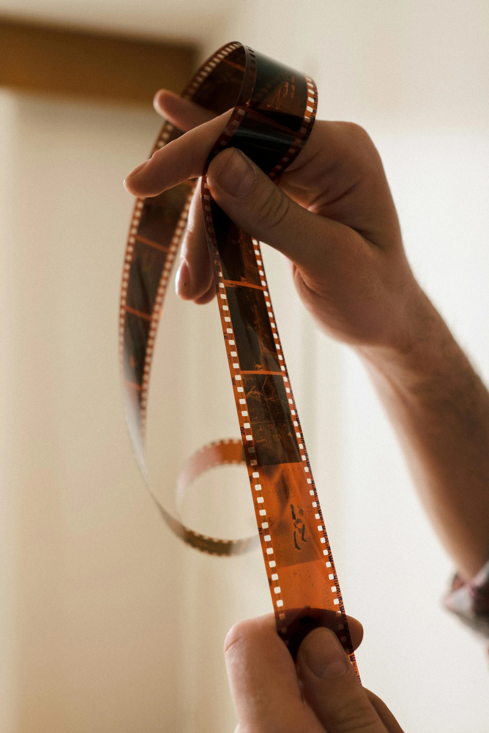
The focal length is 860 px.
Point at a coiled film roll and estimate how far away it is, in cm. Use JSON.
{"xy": [247, 337], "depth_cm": 39.4}
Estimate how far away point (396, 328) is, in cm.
48.5
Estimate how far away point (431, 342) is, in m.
0.495
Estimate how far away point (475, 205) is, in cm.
51.2
